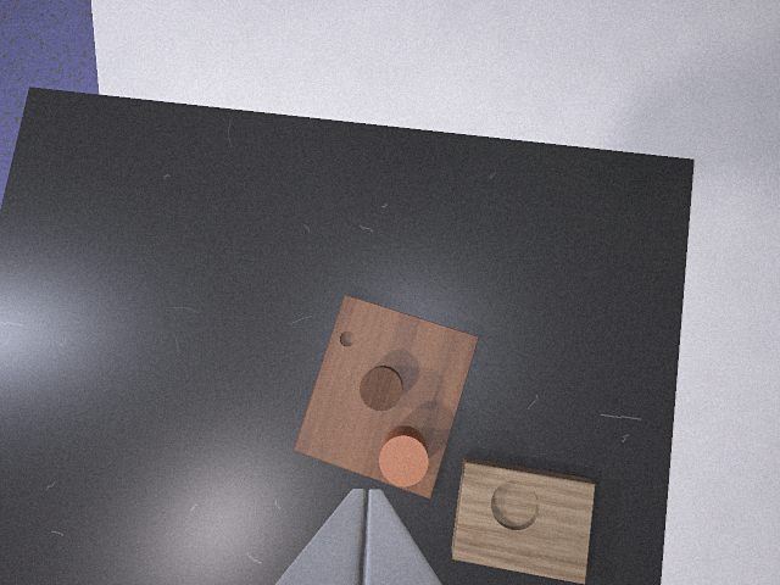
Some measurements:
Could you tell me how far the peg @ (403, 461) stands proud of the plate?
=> 1.0 in
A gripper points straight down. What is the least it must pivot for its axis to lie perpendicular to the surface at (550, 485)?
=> 0 deg
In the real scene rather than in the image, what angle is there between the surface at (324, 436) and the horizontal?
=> 0 deg
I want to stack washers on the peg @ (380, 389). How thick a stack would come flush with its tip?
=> 0.6 in
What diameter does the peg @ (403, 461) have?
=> 1.0 in
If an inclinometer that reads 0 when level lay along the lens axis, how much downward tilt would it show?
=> 83 deg
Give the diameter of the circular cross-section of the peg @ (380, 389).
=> 0.9 in
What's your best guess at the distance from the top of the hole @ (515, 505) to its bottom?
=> 0.2 in
